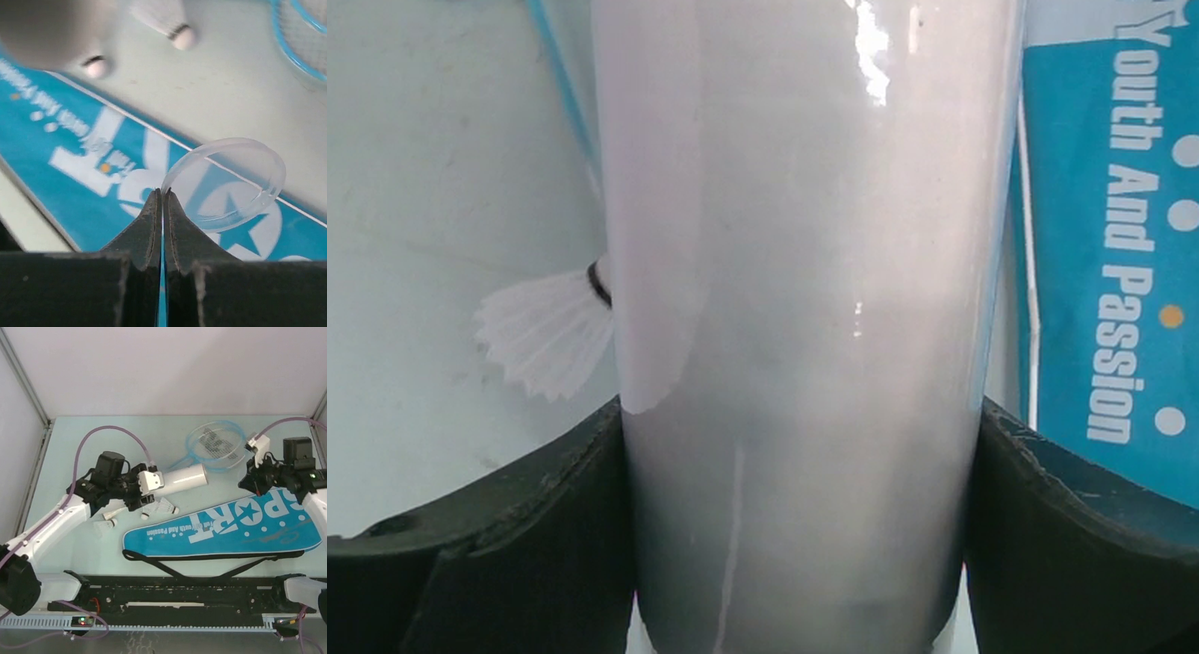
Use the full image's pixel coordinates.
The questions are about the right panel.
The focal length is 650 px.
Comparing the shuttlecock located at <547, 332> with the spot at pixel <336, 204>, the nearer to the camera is the shuttlecock located at <547, 332>.
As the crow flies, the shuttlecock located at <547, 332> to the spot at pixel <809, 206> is 0.252 meters.
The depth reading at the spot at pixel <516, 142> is 0.373 meters.
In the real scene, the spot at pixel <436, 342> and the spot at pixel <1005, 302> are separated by 0.325 meters, point to point.
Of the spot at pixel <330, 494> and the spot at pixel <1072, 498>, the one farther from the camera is the spot at pixel <330, 494>.
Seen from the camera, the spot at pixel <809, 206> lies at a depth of 0.079 meters.
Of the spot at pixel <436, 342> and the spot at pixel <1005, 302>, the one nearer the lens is the spot at pixel <1005, 302>.
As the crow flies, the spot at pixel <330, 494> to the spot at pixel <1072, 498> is 0.487 meters.
